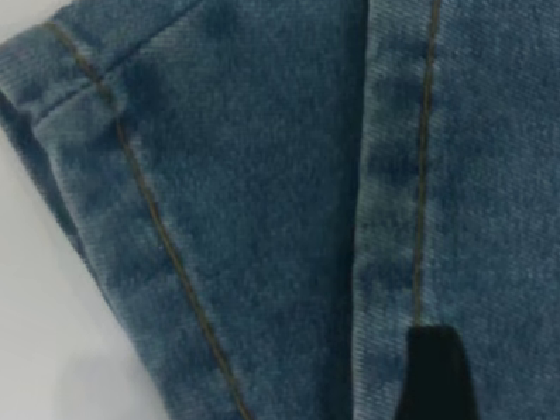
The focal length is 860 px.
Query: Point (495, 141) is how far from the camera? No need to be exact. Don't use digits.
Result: Eight inches
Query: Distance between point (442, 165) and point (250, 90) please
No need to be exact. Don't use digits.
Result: Two inches
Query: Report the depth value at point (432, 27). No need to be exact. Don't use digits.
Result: Eight inches
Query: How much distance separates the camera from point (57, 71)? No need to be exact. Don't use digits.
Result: Seven inches
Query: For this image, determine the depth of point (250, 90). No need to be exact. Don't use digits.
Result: Eight inches
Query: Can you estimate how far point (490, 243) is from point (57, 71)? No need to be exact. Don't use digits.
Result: Four inches
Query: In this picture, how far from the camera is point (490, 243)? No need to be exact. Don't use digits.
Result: Eight inches
